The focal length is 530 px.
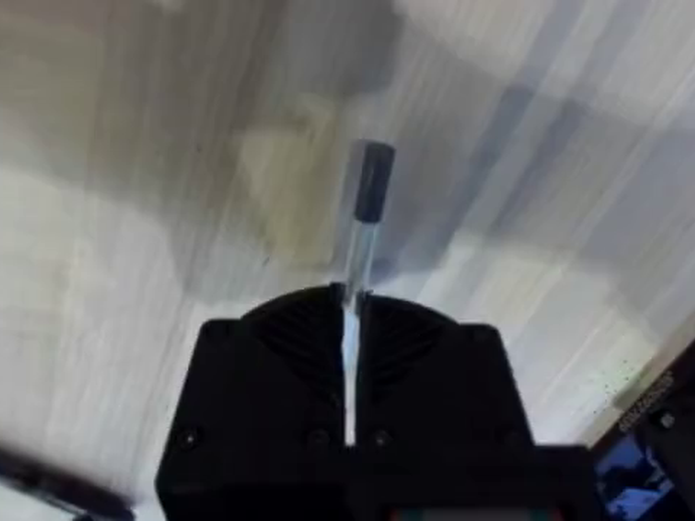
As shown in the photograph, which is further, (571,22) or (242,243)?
(242,243)

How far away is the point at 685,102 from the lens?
0.190 meters

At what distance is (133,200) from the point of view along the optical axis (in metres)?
0.179

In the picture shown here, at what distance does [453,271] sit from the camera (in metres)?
0.221

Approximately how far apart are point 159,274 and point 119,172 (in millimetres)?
43

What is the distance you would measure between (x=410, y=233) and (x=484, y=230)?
0.030 metres

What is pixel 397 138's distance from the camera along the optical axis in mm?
181

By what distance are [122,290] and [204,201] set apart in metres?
0.051

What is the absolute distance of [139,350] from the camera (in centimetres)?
21.9

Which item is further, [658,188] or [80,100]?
[658,188]

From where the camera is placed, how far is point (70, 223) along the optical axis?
0.181 m

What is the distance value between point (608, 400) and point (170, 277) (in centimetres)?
23.9

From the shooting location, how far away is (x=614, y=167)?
202 mm

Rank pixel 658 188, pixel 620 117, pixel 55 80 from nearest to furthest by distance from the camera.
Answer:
pixel 55 80, pixel 620 117, pixel 658 188

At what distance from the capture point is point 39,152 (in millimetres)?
165

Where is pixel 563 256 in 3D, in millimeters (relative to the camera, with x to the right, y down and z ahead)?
(92, -2, 226)

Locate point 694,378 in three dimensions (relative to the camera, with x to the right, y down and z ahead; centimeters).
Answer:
(17.8, 6.1, 27.3)

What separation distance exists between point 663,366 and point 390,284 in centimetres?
16.8

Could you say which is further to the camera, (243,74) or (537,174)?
(537,174)

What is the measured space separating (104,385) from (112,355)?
19 millimetres

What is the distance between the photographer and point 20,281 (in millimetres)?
191

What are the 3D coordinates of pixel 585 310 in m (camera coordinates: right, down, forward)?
(0.111, 0.023, 0.247)

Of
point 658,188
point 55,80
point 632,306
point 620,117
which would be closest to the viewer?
point 55,80
